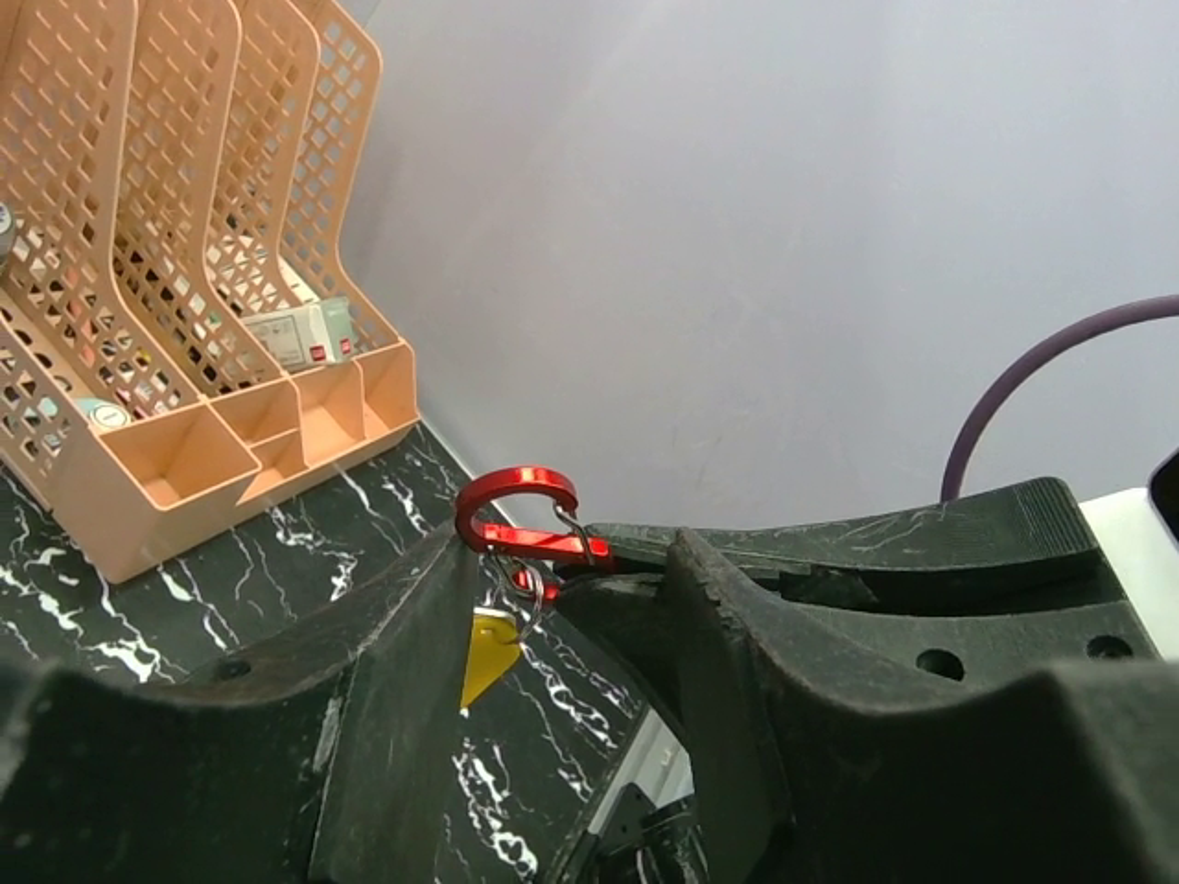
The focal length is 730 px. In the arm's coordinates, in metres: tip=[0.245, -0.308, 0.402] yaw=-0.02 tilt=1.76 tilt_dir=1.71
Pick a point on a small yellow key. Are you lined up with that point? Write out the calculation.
Small yellow key: pixel (485, 627)
Spot straight below the gripper: (567, 538)
Offset right in the picture ~ 0.000 m
Offset up in the picture ~ -0.006 m
Picture right, in the arm's axes = (cos(yaw), sin(yaw)) = (cos(-0.02), sin(-0.02)) = (1.000, -0.020)
Picture up, in the arm's axes = (-sin(yaw), cos(yaw)) = (0.020, 1.000)
Move = offset right * picture right + offset up * picture up = 0.000 * (1.000, -0.020) + (-0.006) * (0.020, 1.000) = (0.000, -0.006) m
Goal = tip + move = (0.245, -0.308) + (0.000, -0.006) = (0.245, -0.314) m
Length of the move = sqrt(0.000**2 + (-0.006)**2) = 0.006 m
Lined up (within 0.02 m)? 0.006 < 0.02, so yes
